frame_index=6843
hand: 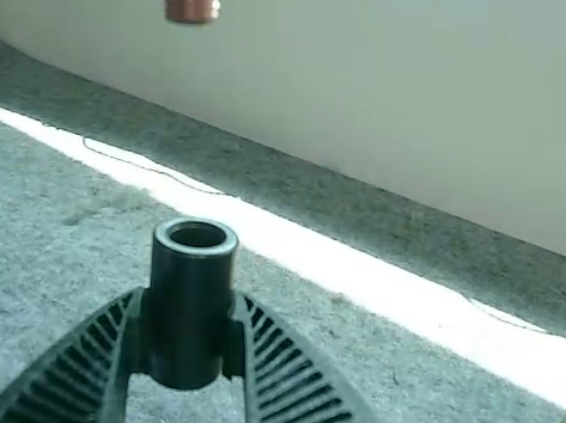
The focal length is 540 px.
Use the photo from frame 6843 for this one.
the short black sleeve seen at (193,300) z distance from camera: 0.116 meters
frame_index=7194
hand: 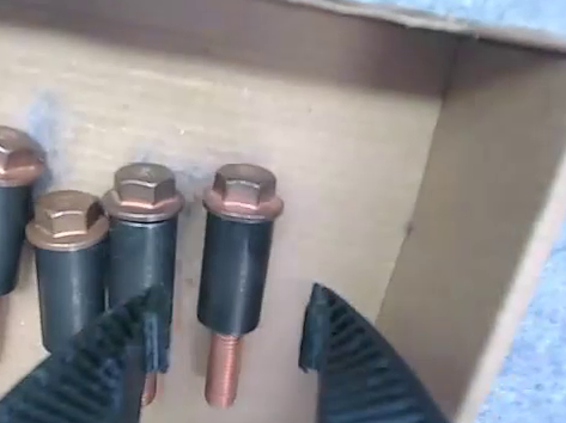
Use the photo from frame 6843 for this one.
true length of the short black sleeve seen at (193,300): 0.039 meters
